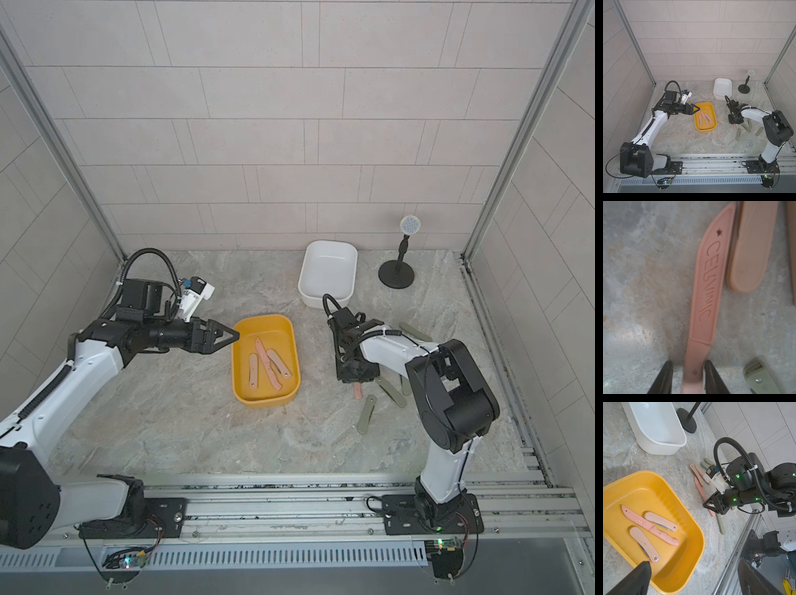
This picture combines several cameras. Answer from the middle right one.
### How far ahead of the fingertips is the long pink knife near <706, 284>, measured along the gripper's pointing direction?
About 8 millimetres along the axis.

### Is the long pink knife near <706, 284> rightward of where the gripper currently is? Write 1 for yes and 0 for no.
1

